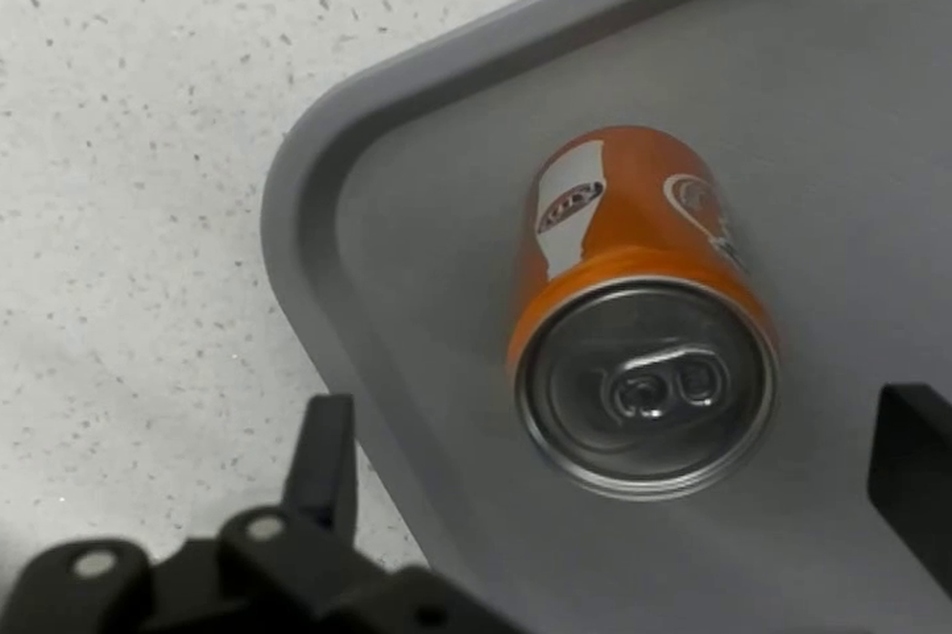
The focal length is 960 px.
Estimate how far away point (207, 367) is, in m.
0.34
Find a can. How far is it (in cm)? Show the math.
Position in the image: (644, 335)
Opposite edges: (506, 365), (746, 271)
Span in the image = sqrt((746 - 506)**2 + (365 - 271)**2) = 258 px
Physical span ~ 5.2 cm
Distance from the camera = focal length * physical span / span in the image = 960 * 5.2 / 258 = 19.3 cm
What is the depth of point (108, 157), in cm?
30.3
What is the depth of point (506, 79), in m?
0.27
